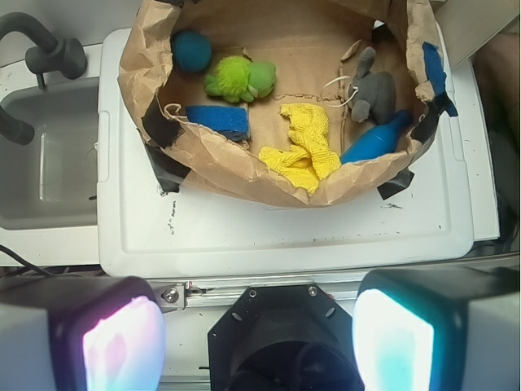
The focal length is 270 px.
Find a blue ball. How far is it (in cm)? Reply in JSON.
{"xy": [191, 50], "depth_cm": 27.1}
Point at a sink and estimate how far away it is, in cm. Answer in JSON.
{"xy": [45, 163], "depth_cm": 39.6}
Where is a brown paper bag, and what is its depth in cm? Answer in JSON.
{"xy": [237, 167], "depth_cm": 16.8}
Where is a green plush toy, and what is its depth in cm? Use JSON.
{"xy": [240, 79], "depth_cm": 26.2}
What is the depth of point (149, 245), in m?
0.290
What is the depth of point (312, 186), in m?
0.238
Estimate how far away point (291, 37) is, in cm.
30.0
